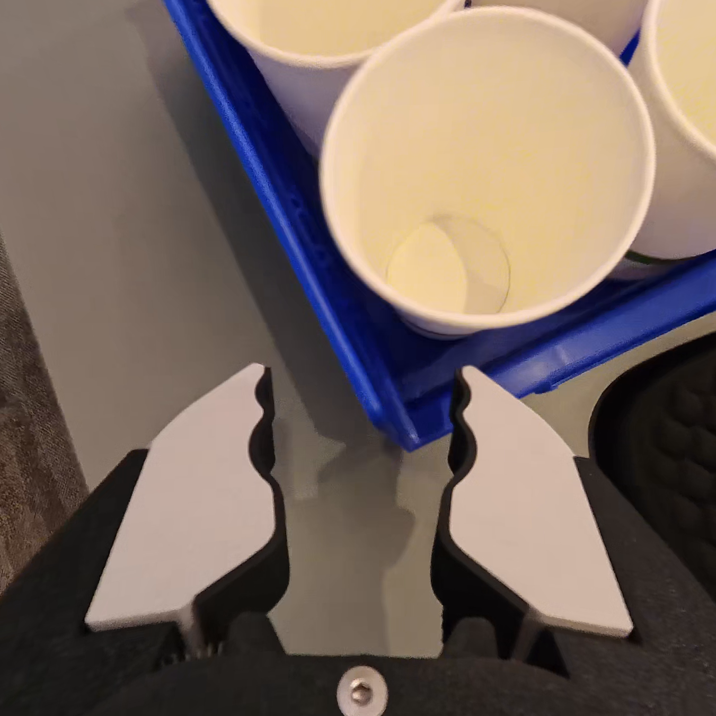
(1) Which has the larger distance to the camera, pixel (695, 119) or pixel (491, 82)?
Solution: pixel (695, 119)
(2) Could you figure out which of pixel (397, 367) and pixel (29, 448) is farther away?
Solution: pixel (29, 448)
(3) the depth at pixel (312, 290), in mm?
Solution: 135
